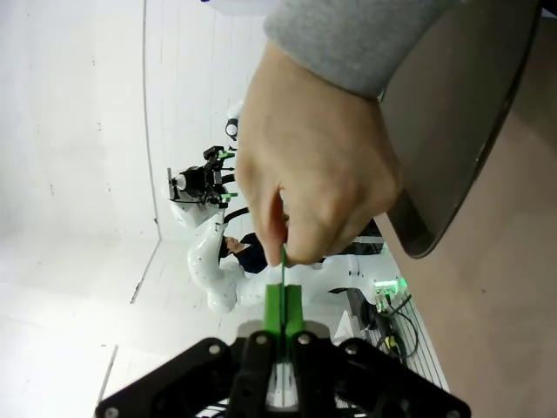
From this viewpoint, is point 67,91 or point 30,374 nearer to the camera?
point 30,374

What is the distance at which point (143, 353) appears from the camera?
243.7cm

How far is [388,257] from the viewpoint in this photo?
1.002 meters

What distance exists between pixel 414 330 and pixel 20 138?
4.310 m

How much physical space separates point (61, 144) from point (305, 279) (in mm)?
3409

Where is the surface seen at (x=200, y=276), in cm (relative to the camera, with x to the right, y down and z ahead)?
(-27.2, 20.8, 105.6)

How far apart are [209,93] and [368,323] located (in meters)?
2.469

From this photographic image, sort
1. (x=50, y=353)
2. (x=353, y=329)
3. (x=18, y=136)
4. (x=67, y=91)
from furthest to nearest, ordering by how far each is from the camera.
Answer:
(x=18, y=136) → (x=67, y=91) → (x=50, y=353) → (x=353, y=329)

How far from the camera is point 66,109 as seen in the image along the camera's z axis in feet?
8.875

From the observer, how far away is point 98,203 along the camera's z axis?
3379 millimetres

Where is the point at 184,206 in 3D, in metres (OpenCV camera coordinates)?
(-0.240, -0.026, 0.780)

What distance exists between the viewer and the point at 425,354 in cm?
75.4

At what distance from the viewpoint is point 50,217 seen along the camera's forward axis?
3.457m

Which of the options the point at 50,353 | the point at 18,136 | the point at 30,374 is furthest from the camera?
the point at 18,136

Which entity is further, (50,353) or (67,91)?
(67,91)

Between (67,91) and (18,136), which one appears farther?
(18,136)

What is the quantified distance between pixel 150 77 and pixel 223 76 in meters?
0.725

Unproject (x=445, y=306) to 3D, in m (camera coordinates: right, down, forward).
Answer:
(0.311, 0.166, 0.508)

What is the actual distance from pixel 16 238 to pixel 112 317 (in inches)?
90.47

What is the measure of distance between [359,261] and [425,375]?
417mm

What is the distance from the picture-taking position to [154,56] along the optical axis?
2.510 metres

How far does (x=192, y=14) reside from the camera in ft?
7.607

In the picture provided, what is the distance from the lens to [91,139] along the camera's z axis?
2.924 meters
